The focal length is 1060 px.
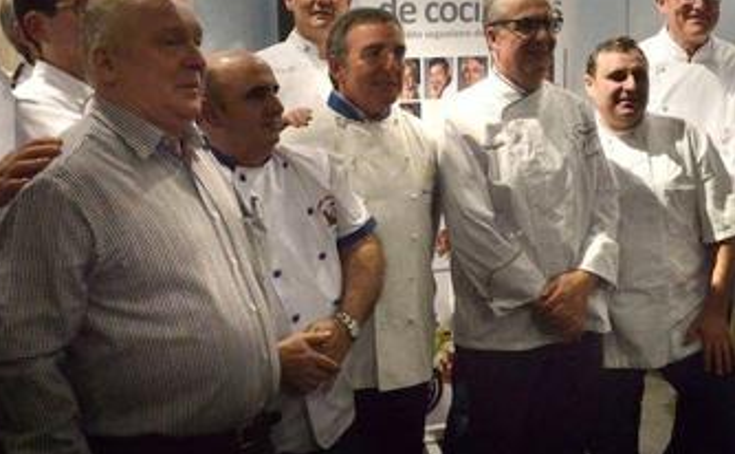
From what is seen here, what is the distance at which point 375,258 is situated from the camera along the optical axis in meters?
2.51

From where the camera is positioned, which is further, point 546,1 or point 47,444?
point 546,1

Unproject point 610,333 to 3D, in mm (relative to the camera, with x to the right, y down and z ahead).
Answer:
(678, 298, 2938)

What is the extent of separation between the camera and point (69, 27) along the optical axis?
266 centimetres

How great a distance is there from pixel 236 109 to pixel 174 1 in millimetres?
500

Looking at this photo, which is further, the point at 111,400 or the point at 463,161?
the point at 463,161

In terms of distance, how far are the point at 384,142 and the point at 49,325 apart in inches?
46.3

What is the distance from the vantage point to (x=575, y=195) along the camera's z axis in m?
2.76

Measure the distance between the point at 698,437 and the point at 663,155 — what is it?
87 cm

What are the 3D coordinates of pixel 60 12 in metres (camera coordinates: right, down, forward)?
(-0.75, -0.53, 2.65)

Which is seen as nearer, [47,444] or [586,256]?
[47,444]

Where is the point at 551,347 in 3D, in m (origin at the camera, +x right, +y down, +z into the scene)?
(0.48, 0.31, 2.78)

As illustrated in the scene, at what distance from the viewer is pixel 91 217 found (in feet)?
5.69

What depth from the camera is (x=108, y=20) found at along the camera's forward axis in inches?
70.6

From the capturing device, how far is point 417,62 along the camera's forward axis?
3948 mm

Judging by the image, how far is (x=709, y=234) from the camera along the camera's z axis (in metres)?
2.91

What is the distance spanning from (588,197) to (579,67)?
229cm

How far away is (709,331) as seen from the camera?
9.50 feet

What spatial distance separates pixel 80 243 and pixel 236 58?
2.36ft

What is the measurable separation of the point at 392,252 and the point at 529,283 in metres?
0.35

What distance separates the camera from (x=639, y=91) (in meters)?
2.89
